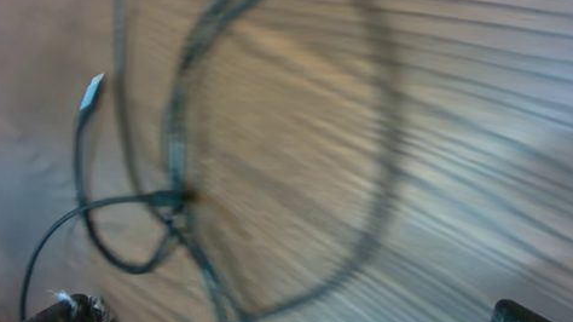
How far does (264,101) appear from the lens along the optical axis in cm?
22.0

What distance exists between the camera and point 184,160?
0.254m

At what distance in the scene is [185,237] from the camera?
250 mm

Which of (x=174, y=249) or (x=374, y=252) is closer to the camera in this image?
(x=374, y=252)

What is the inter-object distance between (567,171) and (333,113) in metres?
0.101

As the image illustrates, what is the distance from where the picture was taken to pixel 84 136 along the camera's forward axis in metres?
0.323

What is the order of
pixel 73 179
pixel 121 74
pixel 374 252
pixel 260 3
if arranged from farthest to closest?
pixel 73 179, pixel 121 74, pixel 260 3, pixel 374 252

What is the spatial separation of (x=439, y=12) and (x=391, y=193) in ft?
0.266

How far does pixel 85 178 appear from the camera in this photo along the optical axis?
32.0 centimetres

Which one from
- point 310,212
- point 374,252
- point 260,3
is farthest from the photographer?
point 260,3

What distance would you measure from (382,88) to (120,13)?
0.224 meters

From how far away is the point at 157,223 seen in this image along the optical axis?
266mm

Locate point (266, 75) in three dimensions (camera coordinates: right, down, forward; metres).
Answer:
(-0.011, -0.047, 0.221)

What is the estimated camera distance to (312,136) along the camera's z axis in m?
0.201

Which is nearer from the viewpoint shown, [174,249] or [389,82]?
[389,82]

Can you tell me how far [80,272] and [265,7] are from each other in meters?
0.251

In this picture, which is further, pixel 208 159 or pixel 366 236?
pixel 208 159

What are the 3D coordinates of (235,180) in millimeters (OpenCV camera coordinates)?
(-30, 12, 229)

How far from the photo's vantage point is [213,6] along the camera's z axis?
0.248 meters

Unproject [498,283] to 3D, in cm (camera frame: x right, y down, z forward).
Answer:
(8.3, 4.8, 14.9)

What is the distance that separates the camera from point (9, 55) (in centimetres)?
41.3

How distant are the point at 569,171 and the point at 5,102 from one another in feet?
1.585

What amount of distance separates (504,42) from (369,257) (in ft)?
0.350
